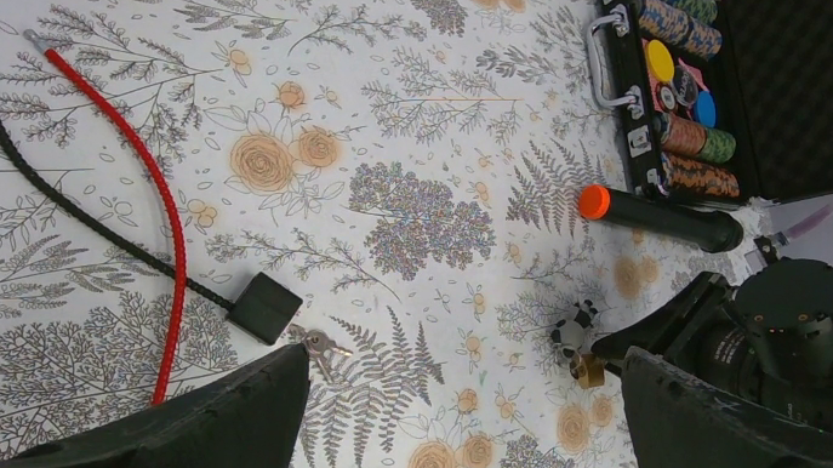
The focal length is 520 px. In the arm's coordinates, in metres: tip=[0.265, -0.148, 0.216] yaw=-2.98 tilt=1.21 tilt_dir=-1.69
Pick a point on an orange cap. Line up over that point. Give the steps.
Orange cap: at (595, 199)
Going straight down, the gripper lands at: (262, 389)
Error right in the picture ≈ 0.280 m
Error up in the picture ≈ 0.185 m
Picture right, in the arm's axes = (cos(yaw), sin(yaw)) = (cos(-2.98), sin(-2.98)) = (-0.987, -0.161)
Picture up, in the arm's axes = (-sin(yaw), cos(yaw)) = (0.161, -0.987)
Move = error right * picture right + error up * picture up = 0.280 * (-0.987, -0.161) + 0.185 * (0.161, -0.987) = (-0.247, -0.228) m
Goal = tip + move = (0.265, -0.148) + (-0.247, -0.228) = (0.018, -0.376) m
Length of the move = sqrt((-0.247)^2 + (-0.228)^2) = 0.336 m
Lined up already (within 0.02 m)? 0.336 >= 0.02, so no
